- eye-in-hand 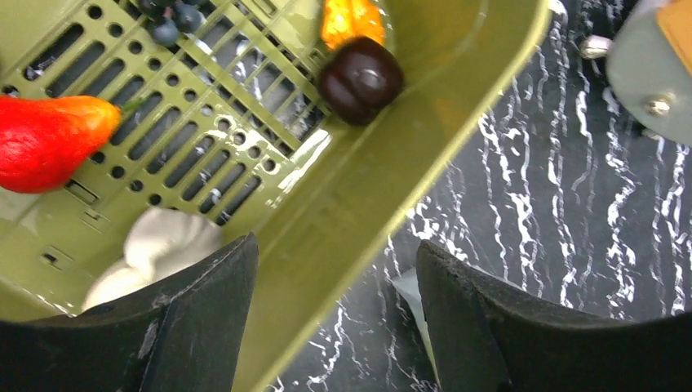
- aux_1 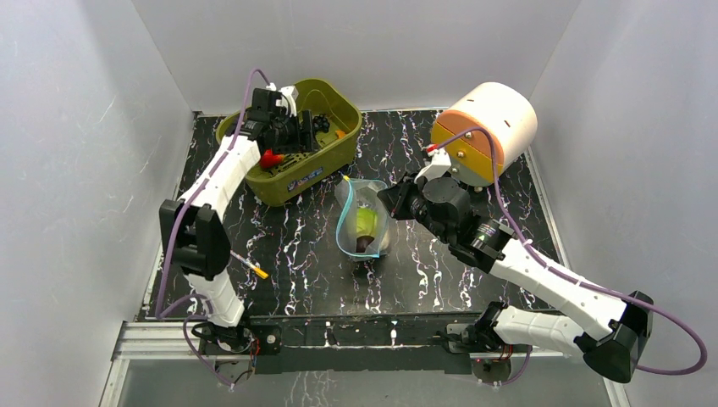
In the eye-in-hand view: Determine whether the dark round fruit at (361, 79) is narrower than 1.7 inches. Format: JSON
{"answer": false}

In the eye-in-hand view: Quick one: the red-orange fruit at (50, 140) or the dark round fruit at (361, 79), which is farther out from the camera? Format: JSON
{"answer": "dark round fruit"}

